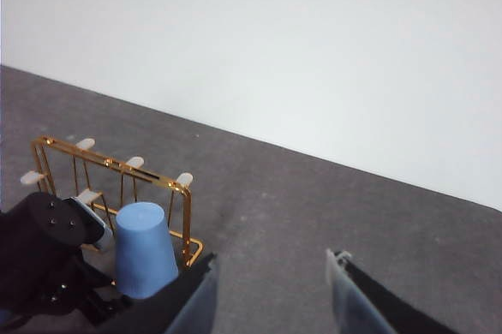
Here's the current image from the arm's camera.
1. Which way should I jog the tool to line it up with the pale blue cup located at column 146, row 257, left or right?
left
2. After going 59 cm forward, am I still short of the pale blue cup located at column 146, row 257? Return a boolean.
false
